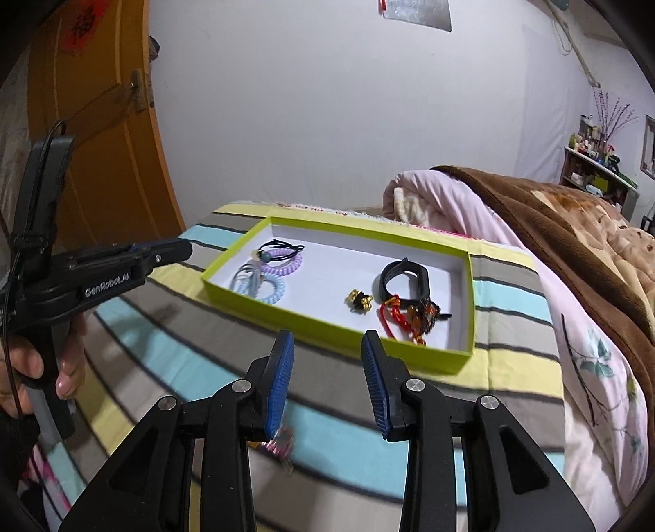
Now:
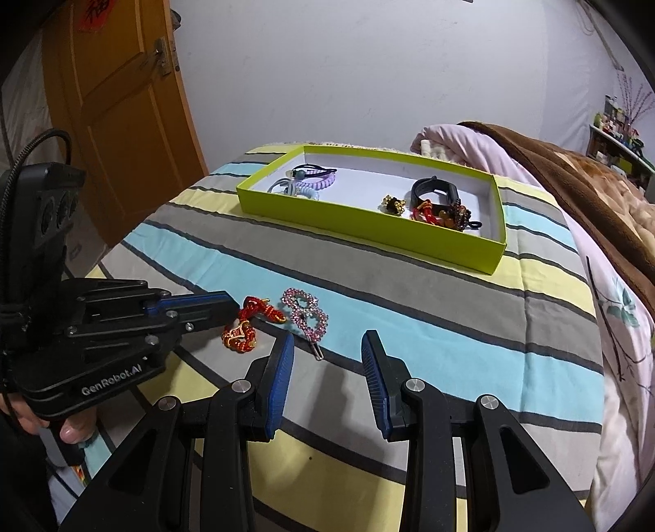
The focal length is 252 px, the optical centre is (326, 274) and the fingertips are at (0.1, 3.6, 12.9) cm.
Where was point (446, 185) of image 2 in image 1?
[417, 268]
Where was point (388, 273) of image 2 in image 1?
[352, 385]
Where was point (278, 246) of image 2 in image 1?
[244, 348]
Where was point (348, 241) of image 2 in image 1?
[313, 345]
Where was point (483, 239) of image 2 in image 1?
[449, 351]
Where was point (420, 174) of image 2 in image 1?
[390, 253]
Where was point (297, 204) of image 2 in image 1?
[260, 307]
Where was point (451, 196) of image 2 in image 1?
[422, 284]
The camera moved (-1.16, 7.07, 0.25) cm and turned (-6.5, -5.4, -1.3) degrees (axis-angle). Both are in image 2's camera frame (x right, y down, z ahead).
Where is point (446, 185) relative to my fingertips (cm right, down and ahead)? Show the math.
Match in image 1: (417, 268)
Lens distortion: too large to triangulate
Depth by eye: about 26.2 cm
Right of the camera: about 14.3 cm
Down from the camera: about -10.5 cm
Offset = (right, down, depth) - fingertips = (14.3, -10.5, 26.2) - (0.1, 3.6, 12.9) = (14.2, -14.1, 13.3) cm
If I closed now, would that point be between the fingertips? no
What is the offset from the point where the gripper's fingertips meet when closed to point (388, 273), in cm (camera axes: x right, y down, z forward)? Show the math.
Match in image 1: (352, 385)
Lens distortion: too large to triangulate
Depth by eye: about 19.8 cm
Right of the camera = (x - centre x) * depth / focal length = (388 - 326) * 19.8 / 252 = 4.9 cm
Down from the camera = (y - centre y) * depth / focal length = (273 - 274) * 19.8 / 252 = -0.1 cm
Offset = (right, down, depth) - fingertips = (4.9, -0.1, 19.8) - (0.1, 3.6, 12.9) = (4.8, -3.7, 6.9) cm
If I closed now, would that point be between the fingertips? no
